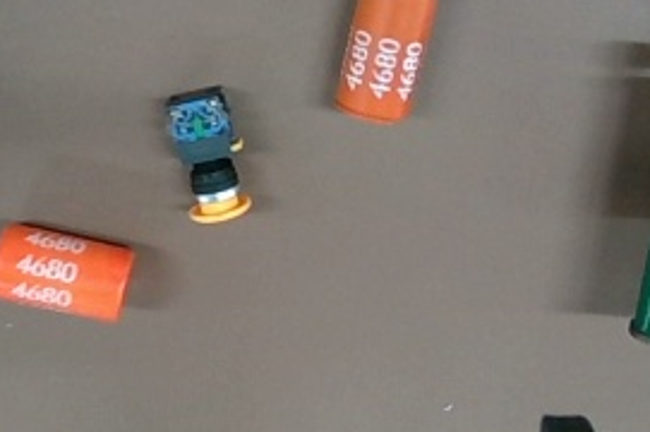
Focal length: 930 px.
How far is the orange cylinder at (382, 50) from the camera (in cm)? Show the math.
Actual size ≈ 4.6 cm
Endpoints: (346, 41), (422, 60)
Apparent size = sqrt((422 - 346)^2 + (60 - 41)^2) = 78 px
Distance from the camera = focal length * actual size / apparent size = 930 * 4.6 / 78 = 54.8 cm
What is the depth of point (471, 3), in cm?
57.3
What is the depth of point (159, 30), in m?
0.57
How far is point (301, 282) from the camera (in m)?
0.62
